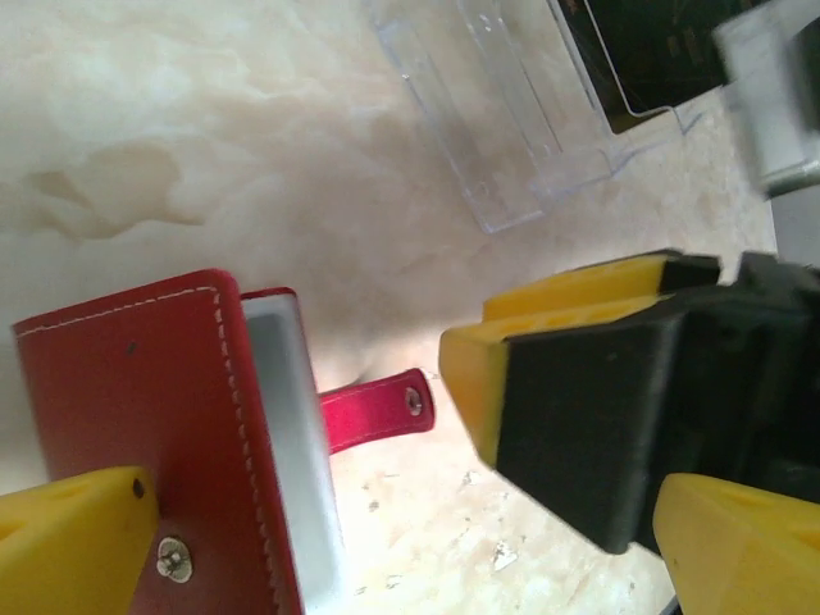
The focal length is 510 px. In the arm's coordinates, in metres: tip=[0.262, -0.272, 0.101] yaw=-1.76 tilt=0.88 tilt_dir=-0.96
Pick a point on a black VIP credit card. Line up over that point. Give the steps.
Black VIP credit card: at (659, 44)
Going straight down, the gripper lands at: (230, 445)
Gap right in the image ≈ 0.140 m
Gap up in the image ≈ 0.158 m
Image right, in the arm's axes = (cos(yaw), sin(yaw)) = (cos(-1.76), sin(-1.76)) = (-0.188, -0.982)
Image up, in the arm's axes = (-sin(yaw), cos(yaw)) = (0.982, -0.188)
Move = gap right * image right + gap up * image up = 0.140 * (-0.188, -0.982) + 0.158 * (0.982, -0.188) = (0.129, -0.167) m
New position = tip + move = (0.262, -0.272) + (0.129, -0.167) = (0.391, -0.439) m
Length of the move = sqrt(0.129^2 + (-0.167)^2) = 0.211 m
Lined up before the move (within 0.02 m)? 0.211 >= 0.02, so no
